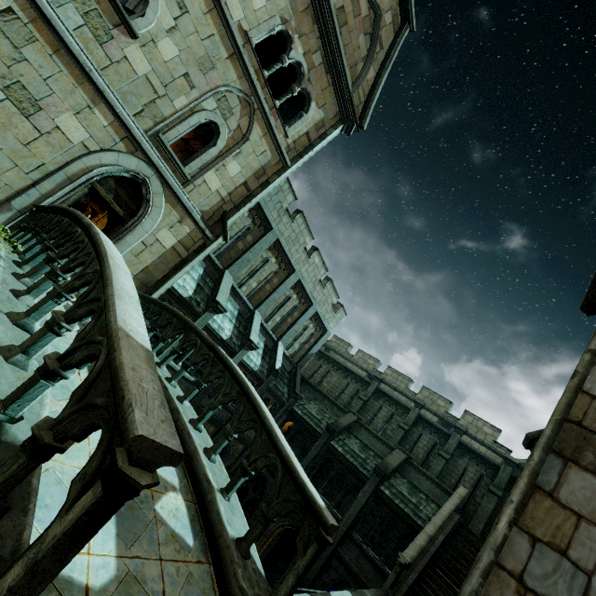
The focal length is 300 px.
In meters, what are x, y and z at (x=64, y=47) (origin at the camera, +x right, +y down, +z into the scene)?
(-5.50, -5.92, 7.03)

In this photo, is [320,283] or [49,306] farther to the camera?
[320,283]

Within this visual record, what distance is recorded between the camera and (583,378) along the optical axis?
3236 mm

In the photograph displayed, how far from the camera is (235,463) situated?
723 inches

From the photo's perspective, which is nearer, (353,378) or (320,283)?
(320,283)

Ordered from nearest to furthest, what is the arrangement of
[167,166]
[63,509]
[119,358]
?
[63,509] → [119,358] → [167,166]

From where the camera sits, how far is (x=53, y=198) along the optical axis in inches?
307

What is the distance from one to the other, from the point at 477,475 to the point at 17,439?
73.0 ft

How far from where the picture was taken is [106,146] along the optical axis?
8.20m

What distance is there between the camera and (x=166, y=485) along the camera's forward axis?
380cm

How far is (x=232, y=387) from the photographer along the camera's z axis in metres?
5.47

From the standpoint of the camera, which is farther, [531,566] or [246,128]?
[246,128]

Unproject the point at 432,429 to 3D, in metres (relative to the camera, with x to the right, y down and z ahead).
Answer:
(9.09, 8.91, 20.14)

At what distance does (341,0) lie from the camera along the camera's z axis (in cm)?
1148

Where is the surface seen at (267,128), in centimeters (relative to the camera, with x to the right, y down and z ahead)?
(-115, -642, 1131)

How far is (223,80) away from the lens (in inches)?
384

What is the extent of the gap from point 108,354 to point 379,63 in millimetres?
16511

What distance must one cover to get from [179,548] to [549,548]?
3.59 m

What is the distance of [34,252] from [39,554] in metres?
5.42

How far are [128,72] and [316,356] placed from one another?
77.1 feet

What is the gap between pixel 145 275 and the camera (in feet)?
32.8

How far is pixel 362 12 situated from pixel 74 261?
597 inches

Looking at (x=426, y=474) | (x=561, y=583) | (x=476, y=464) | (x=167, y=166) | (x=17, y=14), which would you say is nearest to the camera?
(x=561, y=583)
